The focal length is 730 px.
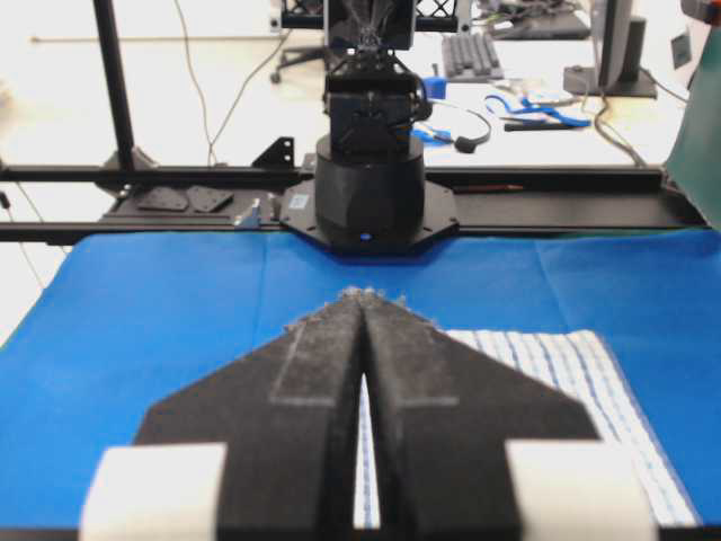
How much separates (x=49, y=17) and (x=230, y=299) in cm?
283.2

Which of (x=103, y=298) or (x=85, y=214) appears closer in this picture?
(x=103, y=298)

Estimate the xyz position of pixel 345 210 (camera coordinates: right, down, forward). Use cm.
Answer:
(-0.8, -5.7, 58.4)

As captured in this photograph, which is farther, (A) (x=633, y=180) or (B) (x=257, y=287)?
(A) (x=633, y=180)

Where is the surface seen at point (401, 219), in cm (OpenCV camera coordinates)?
(3.7, -5.0, 59.3)

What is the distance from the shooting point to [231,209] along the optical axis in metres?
0.69

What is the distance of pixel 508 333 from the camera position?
19.78 inches

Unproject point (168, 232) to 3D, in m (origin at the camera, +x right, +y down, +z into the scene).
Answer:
(-0.167, -0.043, 0.651)

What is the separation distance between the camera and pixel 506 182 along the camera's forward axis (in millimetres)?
718

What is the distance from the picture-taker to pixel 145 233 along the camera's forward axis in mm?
645

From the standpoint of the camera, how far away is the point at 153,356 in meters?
0.49

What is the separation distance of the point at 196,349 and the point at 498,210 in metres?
0.32

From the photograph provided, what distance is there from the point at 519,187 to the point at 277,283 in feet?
0.93

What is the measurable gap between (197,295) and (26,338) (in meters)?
0.12

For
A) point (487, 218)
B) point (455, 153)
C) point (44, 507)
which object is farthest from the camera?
point (455, 153)

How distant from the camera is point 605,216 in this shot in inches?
26.13

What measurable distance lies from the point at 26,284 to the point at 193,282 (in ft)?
0.70

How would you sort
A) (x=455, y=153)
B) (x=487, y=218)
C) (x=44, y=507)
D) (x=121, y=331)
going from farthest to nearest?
(x=455, y=153) > (x=487, y=218) > (x=121, y=331) > (x=44, y=507)

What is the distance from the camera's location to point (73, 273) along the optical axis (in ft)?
1.92

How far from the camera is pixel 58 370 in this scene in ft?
1.58

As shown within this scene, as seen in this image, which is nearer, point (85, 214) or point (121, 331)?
point (121, 331)

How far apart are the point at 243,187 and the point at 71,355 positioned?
11.65 inches

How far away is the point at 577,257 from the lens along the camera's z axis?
59.8cm
